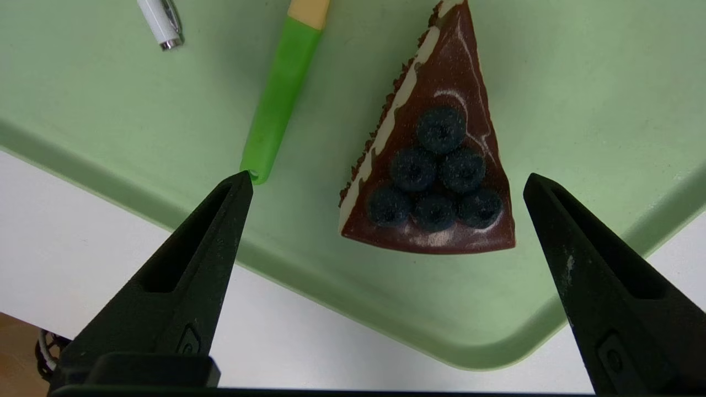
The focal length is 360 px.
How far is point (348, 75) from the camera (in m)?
0.155
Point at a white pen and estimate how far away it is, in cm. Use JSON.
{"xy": [165, 17], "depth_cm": 14.4}
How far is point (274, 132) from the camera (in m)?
0.157
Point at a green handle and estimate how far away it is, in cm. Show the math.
Position in the image: (298, 40)
Edges: (261, 96), (293, 108)
Size in the image = √((293 - 261)² + (108 - 96)²) = 34 px
Actual size ≈ 1.4 cm
Distance from the camera = focal length · actual size / size in the image = 360 · 1.4 / 34 = 14.8 cm
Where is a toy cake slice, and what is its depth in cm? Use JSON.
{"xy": [425, 194], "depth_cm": 12.5}
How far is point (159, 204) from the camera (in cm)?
18.9
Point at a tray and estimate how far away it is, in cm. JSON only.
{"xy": [126, 114], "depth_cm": 17.0}
